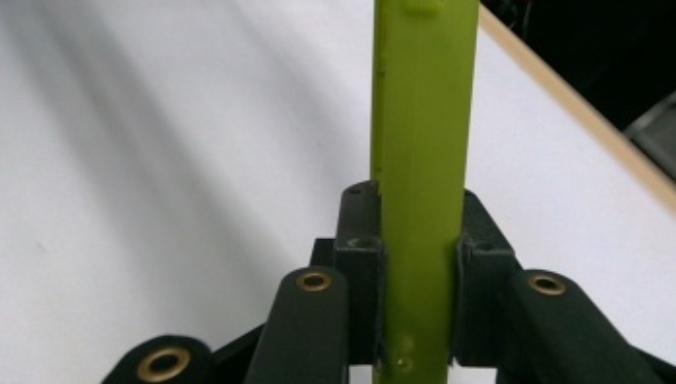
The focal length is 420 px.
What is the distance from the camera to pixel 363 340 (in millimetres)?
75

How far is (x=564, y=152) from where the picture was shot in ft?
1.00

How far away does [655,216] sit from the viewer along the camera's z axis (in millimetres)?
292

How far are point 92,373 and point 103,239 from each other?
48 millimetres

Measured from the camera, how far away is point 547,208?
0.26 m

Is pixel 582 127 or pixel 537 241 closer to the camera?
pixel 537 241

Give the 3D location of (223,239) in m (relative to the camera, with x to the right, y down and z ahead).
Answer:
(-0.047, 0.020, 0.180)

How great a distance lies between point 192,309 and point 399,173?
118 mm

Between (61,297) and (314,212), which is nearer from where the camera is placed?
(61,297)

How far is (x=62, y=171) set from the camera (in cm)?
17.5

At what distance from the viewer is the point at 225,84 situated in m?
0.23

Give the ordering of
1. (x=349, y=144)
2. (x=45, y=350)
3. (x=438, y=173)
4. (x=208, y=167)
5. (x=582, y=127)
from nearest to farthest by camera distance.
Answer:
(x=438, y=173), (x=45, y=350), (x=208, y=167), (x=349, y=144), (x=582, y=127)

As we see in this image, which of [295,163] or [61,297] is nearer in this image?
[61,297]

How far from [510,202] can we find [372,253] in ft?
0.67

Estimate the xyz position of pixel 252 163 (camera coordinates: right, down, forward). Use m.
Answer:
(-0.041, -0.014, 0.207)

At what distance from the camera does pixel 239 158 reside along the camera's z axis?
20.6 centimetres

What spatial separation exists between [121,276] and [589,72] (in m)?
1.52

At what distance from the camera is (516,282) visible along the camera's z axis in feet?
0.22

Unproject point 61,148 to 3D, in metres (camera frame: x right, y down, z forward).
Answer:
(-0.114, -0.018, 0.181)

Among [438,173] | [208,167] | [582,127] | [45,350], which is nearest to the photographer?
[438,173]

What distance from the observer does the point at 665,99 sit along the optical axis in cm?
137.2

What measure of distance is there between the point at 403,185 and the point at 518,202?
20.7 centimetres

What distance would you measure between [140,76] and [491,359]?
0.687ft
